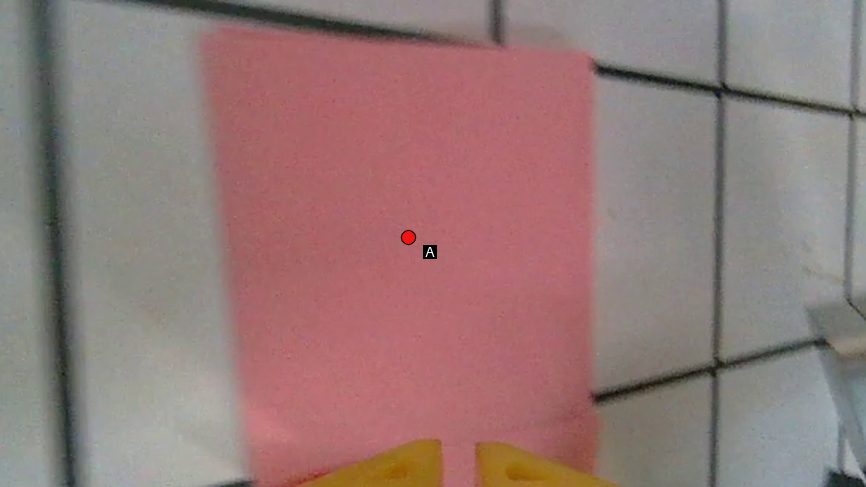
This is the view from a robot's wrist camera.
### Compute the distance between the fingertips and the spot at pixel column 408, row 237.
About 64 millimeters.

